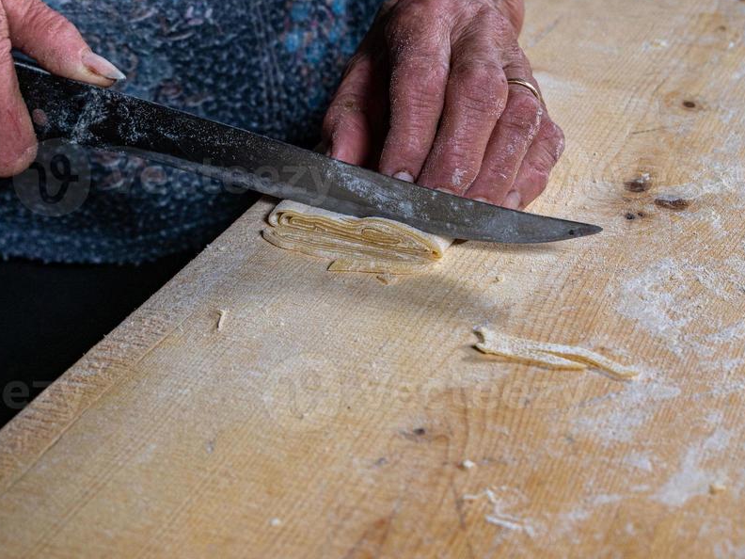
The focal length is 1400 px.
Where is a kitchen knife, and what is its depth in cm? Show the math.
Location: (266, 162)
Opposite edges: (24, 96), (598, 229)
Span in the image = sqrt((598 - 24)^2 + (229 - 96)^2) = 589 px
Physical span: about 26.0 cm
Distance = focal length * physical span / span in the image = 1400 * 26.0 / 589 = 61.8 cm
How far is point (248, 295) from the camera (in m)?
0.592
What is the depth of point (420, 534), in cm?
48.7
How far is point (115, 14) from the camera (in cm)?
72.8
